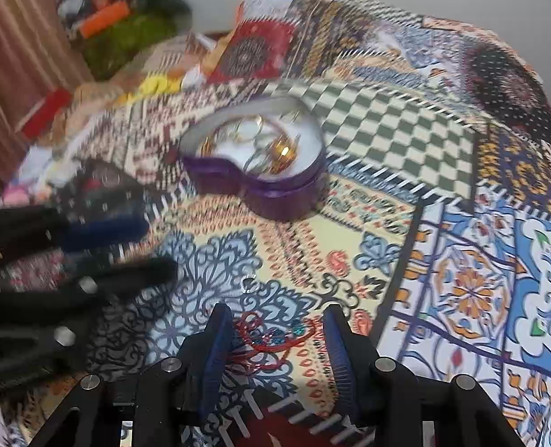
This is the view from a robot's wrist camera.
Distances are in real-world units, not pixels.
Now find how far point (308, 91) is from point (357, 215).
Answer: 13.7 cm
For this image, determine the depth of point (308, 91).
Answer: 23.8 cm
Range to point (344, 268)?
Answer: 15.2 cm
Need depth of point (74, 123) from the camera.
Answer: 67.3 cm
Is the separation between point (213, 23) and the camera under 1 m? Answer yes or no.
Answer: no
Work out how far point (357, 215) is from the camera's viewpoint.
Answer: 17.4 cm
